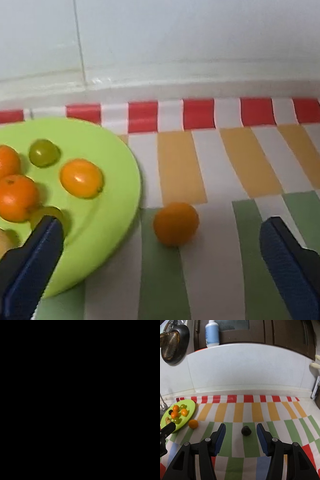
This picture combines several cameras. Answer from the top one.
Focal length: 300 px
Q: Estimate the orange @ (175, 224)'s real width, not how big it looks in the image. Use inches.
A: around 1.3 inches
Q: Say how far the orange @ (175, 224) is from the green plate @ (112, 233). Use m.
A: around 0.045 metres
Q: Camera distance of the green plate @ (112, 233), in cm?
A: around 19.8 centimetres
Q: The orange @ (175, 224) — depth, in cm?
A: around 19.9 centimetres
